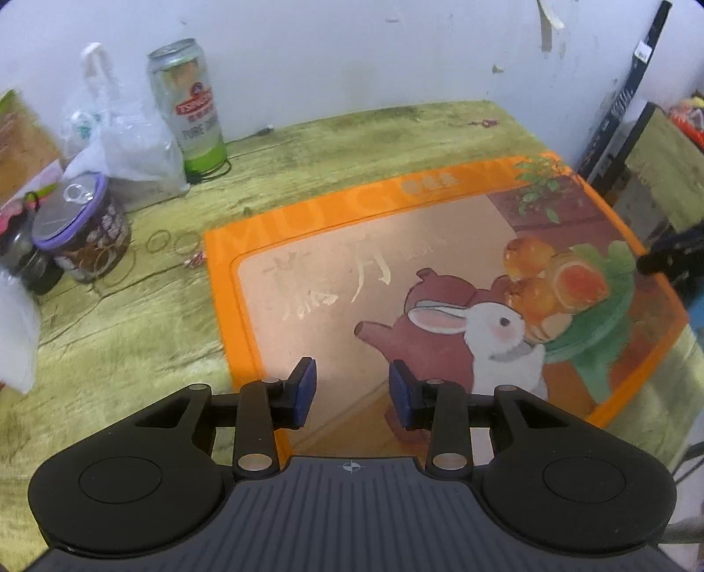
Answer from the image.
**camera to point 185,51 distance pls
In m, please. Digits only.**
0.231

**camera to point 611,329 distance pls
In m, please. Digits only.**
0.198

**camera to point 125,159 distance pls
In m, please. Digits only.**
0.250

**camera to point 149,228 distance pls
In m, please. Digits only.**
0.312

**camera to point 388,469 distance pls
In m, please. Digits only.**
0.060

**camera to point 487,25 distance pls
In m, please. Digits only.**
0.357

